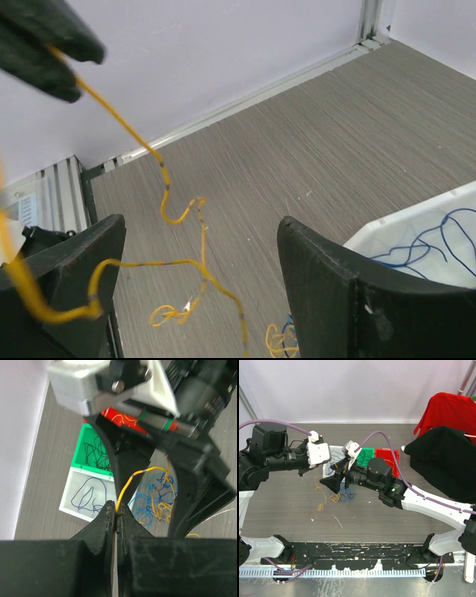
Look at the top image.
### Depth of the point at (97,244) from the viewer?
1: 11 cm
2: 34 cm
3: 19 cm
1

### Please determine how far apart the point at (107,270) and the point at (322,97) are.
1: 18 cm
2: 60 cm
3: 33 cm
2

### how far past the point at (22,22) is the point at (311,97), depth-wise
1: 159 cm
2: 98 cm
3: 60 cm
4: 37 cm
3

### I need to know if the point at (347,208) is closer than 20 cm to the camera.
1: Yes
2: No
2

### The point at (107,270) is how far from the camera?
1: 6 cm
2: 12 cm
2

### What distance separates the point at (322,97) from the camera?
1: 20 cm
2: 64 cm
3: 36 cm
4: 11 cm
2

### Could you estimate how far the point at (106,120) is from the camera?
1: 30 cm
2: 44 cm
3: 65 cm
3

